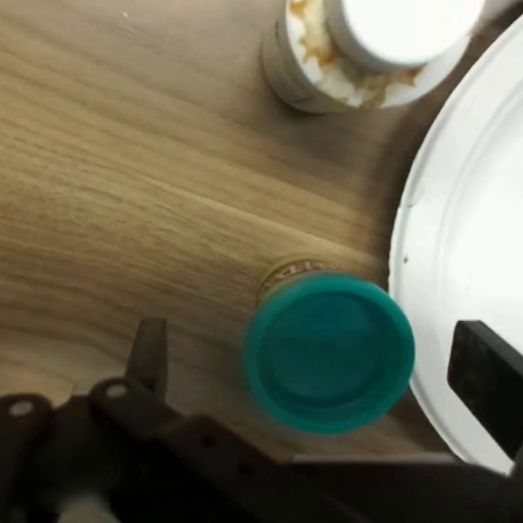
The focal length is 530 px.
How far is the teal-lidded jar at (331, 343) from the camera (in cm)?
17.6
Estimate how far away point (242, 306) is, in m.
0.213
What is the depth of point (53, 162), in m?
0.199
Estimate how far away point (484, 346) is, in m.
0.139
